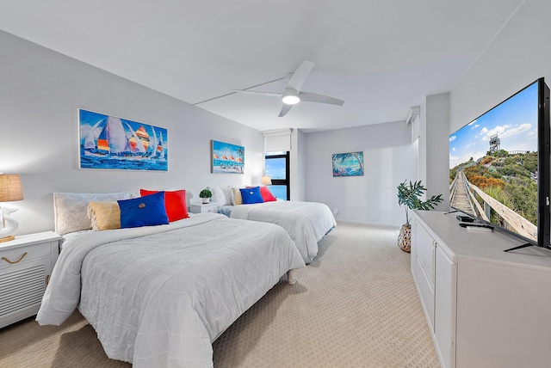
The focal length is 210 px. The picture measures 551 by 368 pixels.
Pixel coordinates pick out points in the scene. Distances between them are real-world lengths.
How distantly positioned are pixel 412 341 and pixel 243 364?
123 cm

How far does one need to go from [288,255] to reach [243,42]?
216 centimetres

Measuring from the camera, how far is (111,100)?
263 cm

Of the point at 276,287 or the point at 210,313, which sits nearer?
the point at 210,313

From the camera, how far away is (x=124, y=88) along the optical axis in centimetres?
276

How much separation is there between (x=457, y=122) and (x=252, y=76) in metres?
2.77

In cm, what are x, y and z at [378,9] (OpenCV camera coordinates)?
(80, -136, 164)

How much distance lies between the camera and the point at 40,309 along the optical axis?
154 centimetres

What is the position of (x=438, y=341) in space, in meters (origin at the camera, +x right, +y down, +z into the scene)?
(1.07, 1.03, 1.38)

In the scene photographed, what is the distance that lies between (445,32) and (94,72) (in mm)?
3692

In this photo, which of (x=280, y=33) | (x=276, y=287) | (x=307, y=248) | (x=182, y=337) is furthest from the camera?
(x=307, y=248)

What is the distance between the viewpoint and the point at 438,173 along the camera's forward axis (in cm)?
320

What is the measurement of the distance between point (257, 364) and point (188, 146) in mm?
3274

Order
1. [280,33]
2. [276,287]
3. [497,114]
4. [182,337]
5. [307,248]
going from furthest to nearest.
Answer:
[307,248], [276,287], [280,33], [497,114], [182,337]

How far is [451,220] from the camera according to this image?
199cm

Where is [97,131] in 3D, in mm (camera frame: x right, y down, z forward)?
(-2110, -618, 2510)

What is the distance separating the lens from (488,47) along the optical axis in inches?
82.1

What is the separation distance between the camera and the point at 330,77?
276 centimetres

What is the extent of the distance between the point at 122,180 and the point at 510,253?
3.68 m

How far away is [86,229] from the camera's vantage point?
2213 mm

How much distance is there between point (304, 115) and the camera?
4.42m

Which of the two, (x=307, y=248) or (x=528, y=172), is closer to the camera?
(x=528, y=172)

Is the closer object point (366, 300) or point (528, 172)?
point (528, 172)
